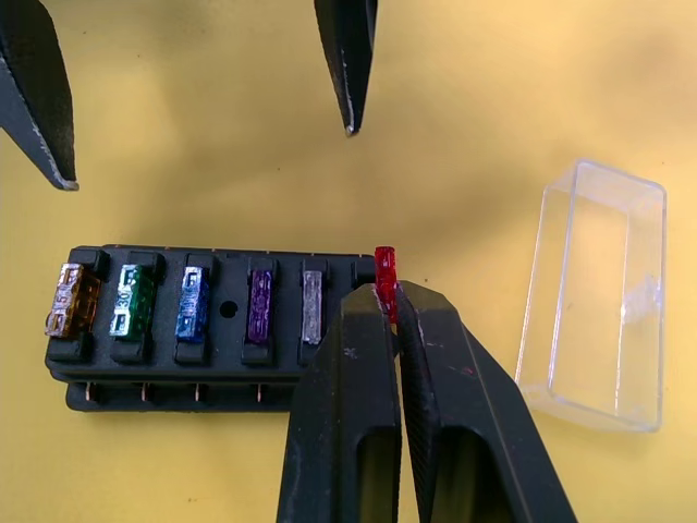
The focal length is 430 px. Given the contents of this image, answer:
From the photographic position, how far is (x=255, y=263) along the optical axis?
0.12m

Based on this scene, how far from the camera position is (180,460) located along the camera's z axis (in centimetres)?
12.5

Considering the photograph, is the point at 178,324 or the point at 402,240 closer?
the point at 178,324

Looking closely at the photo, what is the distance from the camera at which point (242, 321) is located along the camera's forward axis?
11.8 centimetres

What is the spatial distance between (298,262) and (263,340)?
0.088ft

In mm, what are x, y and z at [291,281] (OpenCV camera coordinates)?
(-17, 8, 125)

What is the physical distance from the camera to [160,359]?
112 mm

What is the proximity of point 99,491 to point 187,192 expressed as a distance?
98 millimetres

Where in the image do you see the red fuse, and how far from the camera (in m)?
(386, 274), 0.105 m

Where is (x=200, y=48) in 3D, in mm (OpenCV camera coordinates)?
(-63, -88, 181)

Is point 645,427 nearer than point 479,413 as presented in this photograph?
No

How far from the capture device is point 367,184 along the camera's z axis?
0.17 meters

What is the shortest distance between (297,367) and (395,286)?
0.04m

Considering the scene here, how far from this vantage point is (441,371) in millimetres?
66

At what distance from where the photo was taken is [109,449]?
12.5 cm

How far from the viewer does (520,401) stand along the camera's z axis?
0.07 m

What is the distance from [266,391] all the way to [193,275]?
0.130 feet

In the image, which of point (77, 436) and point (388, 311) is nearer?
point (388, 311)
